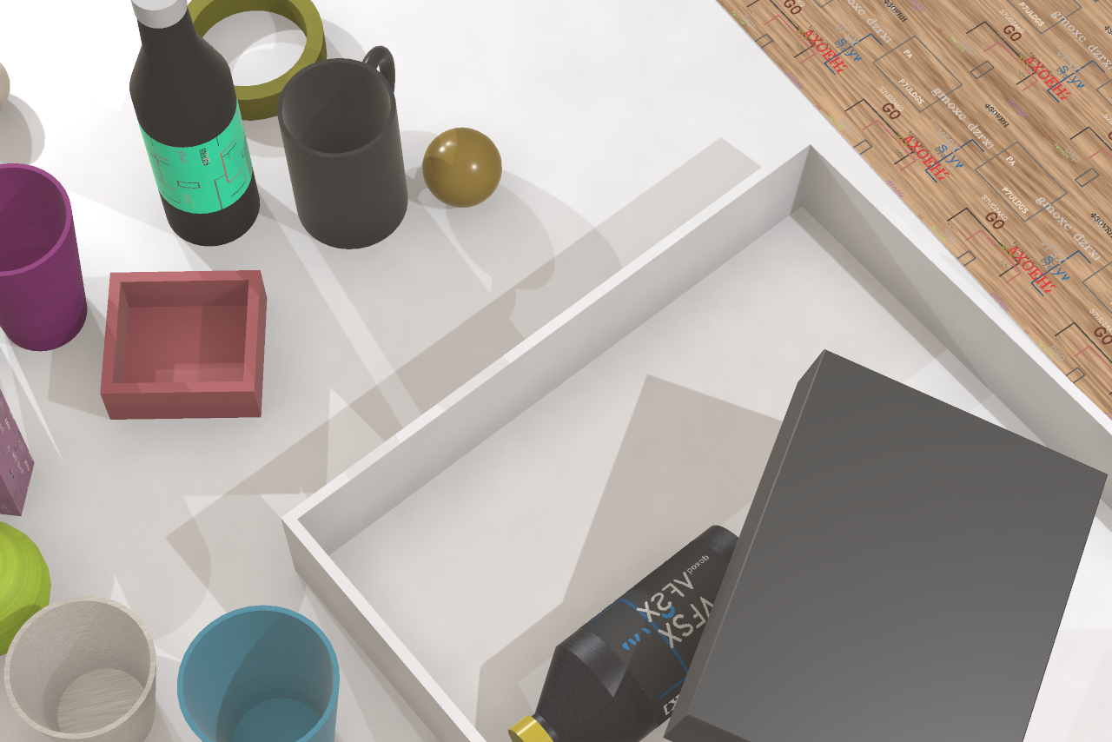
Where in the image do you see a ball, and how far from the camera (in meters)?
[462, 167], 1.557 meters

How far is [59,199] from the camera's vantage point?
1487 mm

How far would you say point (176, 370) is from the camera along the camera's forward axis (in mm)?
1544

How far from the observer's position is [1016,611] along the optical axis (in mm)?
1362

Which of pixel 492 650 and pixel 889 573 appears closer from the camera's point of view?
pixel 889 573

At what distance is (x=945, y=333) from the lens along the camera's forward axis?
1.532 meters

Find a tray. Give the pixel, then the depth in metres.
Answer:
(184, 345), 1.552 metres

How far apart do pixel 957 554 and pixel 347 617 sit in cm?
34.6

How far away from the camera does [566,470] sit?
4.951 feet

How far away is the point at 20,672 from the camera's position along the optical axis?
1.393 m

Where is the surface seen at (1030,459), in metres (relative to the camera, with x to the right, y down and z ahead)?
(0.262, 0.049, 1.396)

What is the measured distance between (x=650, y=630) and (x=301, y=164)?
357mm

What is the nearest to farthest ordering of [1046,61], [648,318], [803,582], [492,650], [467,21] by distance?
[803,582], [492,650], [648,318], [467,21], [1046,61]

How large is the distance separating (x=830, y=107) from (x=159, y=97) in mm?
1287

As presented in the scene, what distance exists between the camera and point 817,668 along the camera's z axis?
133.0 cm

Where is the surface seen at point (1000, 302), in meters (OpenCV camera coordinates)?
(0.443, -0.068, 2.518)

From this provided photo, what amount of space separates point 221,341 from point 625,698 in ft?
1.180

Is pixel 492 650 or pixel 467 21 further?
pixel 467 21

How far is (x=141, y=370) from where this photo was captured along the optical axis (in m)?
1.545
